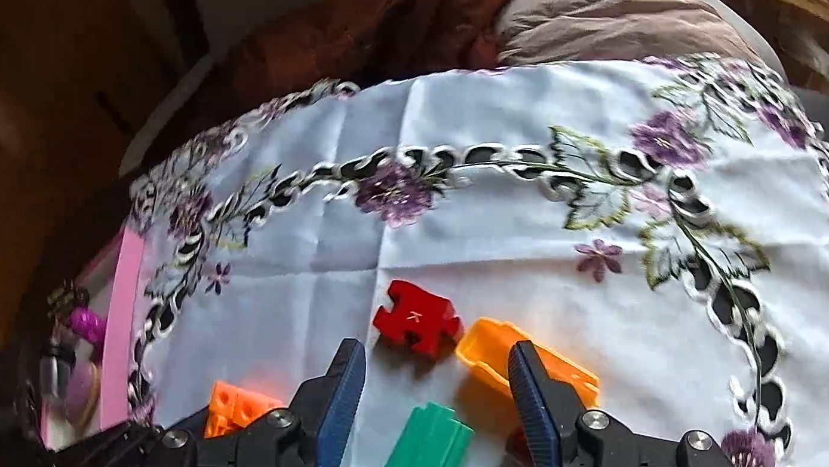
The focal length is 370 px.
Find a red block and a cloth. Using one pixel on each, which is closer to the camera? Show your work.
Red block: pixel (418, 317), depth ≈ 18.8 cm
Cloth: pixel (667, 182), depth ≈ 20.9 cm
Depths: 18.8 < 20.9
Closer to the camera: red block
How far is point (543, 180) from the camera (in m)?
0.234
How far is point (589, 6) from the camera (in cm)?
36.5
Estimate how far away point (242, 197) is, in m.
0.300
